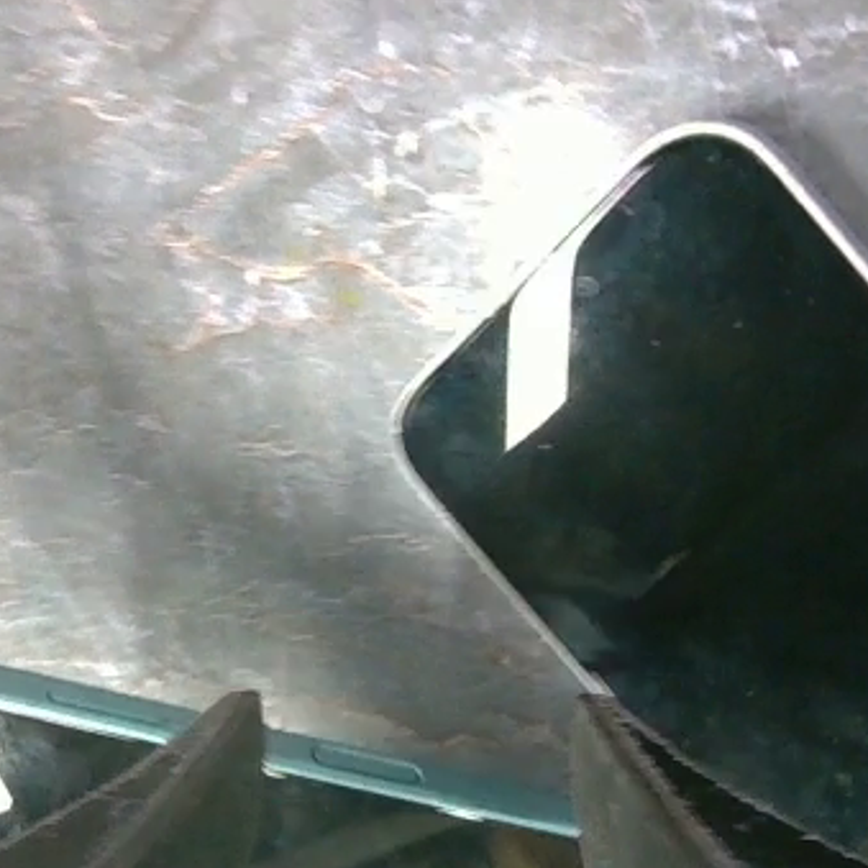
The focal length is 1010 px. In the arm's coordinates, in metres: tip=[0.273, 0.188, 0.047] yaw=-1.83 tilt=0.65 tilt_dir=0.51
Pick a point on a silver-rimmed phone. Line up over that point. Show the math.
Silver-rimmed phone: at (820, 526)
Where the gripper would land: (508, 625)
Error right in the picture ≈ 0.050 m
Error up in the picture ≈ 0.031 m
Picture right, in the arm's axes = (cos(yaw), sin(yaw)) = (cos(-1.83), sin(-1.83)) = (-0.256, -0.967)
Picture up, in the arm's axes = (-sin(yaw), cos(yaw)) = (0.967, -0.256)
Move = error right * picture right + error up * picture up = 0.050 * (-0.256, -0.967) + 0.031 * (0.967, -0.256) = (0.017, -0.056) m
Target = tip + move = (0.273, 0.188) + (0.017, -0.056) = (0.290, 0.132) m
Distance to move = sqrt(0.017^2 + (-0.056)^2) = 0.059 m
Lined up to begin with (within 0.02 m)? 0.059 >= 0.02, so no
